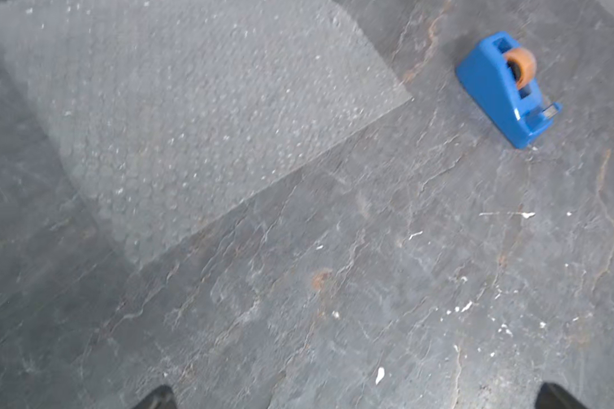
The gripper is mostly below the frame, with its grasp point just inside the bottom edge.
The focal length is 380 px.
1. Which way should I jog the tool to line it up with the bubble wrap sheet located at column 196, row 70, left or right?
left
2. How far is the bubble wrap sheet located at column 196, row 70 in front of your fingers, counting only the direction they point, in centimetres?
29.4 cm
